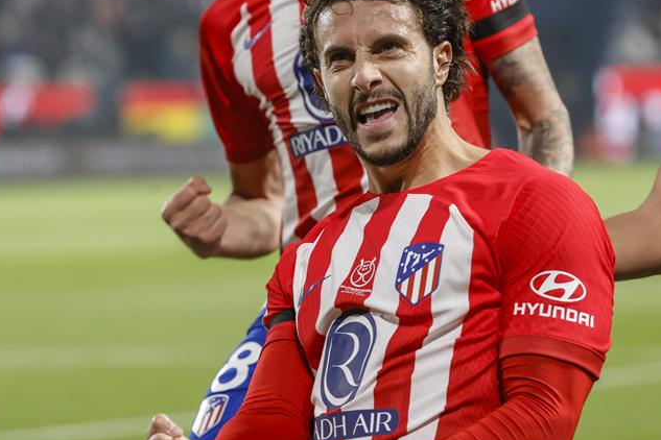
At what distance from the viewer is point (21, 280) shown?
28.1 metres

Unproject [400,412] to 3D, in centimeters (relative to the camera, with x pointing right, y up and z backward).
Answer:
(14, -38, -608)

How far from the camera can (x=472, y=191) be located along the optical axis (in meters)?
6.27

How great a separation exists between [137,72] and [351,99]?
50.5 m

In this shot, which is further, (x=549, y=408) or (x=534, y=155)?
(x=534, y=155)

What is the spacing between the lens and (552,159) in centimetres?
852

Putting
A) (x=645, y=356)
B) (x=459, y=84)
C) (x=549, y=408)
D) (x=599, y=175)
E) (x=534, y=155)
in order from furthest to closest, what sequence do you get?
(x=599, y=175)
(x=645, y=356)
(x=534, y=155)
(x=459, y=84)
(x=549, y=408)

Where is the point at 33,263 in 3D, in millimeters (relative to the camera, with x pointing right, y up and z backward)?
(-3003, -439, -30946)

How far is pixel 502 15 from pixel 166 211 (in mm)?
1147

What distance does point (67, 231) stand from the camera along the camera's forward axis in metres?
36.8

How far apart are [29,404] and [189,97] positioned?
39.3m

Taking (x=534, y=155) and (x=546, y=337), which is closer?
(x=546, y=337)

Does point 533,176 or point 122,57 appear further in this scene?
point 122,57

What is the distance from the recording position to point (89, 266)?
30150 millimetres

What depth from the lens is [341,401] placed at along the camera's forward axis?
6.24 metres

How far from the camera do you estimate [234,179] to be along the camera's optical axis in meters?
10.1

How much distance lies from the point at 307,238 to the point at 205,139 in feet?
161

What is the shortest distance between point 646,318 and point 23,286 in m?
7.28

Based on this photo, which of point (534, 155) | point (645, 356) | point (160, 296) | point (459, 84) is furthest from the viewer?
point (160, 296)

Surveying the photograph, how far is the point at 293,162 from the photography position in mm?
9041

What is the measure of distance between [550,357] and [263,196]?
444 cm

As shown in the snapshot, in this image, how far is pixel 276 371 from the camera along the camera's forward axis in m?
6.59

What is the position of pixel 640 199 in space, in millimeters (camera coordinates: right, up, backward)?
(4125, 271, -40667)
